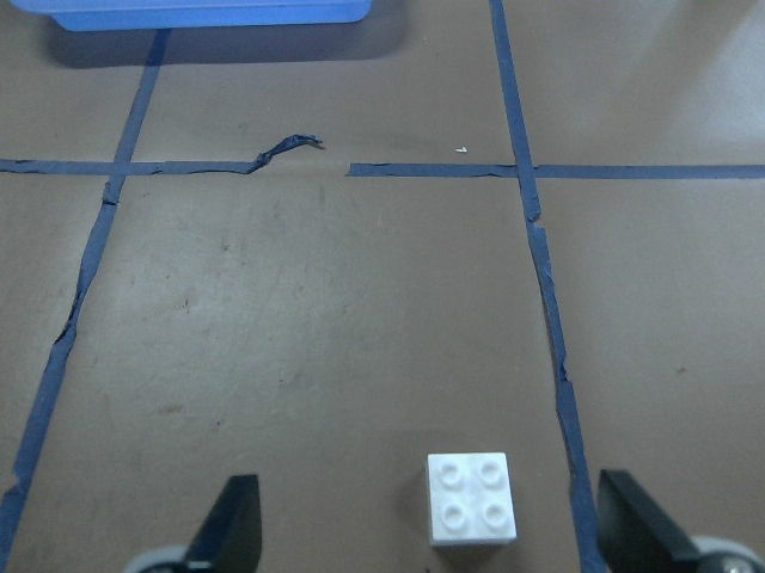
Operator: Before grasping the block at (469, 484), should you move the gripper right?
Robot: yes
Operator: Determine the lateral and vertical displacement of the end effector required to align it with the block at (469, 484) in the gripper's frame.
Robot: Right by 0.021 metres, then down by 0.026 metres.
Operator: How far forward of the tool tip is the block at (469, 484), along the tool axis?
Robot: About 0.055 metres.
